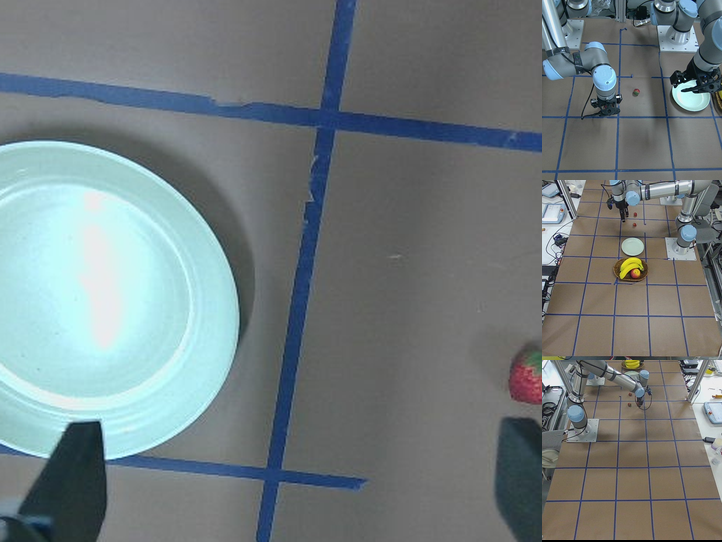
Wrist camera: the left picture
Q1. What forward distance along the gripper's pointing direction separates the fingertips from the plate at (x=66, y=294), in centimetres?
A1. 22.4 cm

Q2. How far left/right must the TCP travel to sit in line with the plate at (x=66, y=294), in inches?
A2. 4.9 in left

